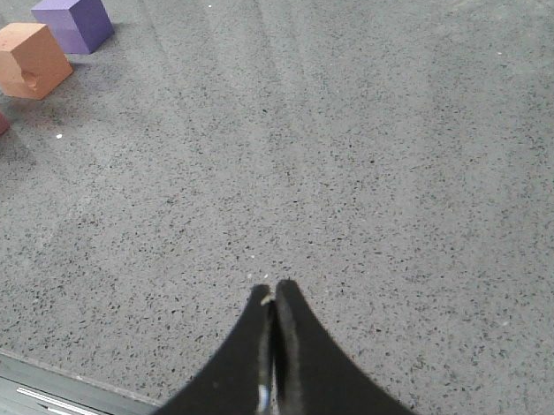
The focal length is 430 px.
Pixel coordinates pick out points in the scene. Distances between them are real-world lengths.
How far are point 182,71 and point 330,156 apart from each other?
23.1cm

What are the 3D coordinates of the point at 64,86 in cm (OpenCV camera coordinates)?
(-25.2, -14.3, 51.3)

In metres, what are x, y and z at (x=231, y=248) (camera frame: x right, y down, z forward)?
(-0.033, 0.030, 0.318)

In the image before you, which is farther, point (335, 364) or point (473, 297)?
point (473, 297)

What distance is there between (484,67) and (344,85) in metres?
0.132

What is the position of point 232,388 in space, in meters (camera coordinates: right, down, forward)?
(-0.007, 0.028, 0.069)

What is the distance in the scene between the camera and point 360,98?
0.414 m

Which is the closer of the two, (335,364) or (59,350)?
(335,364)

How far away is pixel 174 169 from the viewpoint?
0.386 meters

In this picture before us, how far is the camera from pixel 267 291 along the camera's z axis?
0.361ft

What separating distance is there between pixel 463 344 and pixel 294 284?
0.592 ft

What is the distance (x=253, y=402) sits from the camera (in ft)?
0.213

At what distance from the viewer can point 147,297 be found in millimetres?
301

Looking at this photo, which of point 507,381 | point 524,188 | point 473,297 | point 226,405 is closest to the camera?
point 226,405

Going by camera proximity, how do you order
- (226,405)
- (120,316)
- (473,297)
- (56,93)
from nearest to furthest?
(226,405) < (473,297) < (120,316) < (56,93)

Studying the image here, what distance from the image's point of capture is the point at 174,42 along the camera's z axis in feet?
1.799

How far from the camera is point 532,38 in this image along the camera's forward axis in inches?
17.28

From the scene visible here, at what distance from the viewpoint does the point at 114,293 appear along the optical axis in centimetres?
30.7

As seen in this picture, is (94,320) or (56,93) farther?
(56,93)

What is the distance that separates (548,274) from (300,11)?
0.431 meters

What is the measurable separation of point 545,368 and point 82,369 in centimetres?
26.5

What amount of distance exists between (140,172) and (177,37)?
251 mm

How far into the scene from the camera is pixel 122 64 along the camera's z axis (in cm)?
52.9
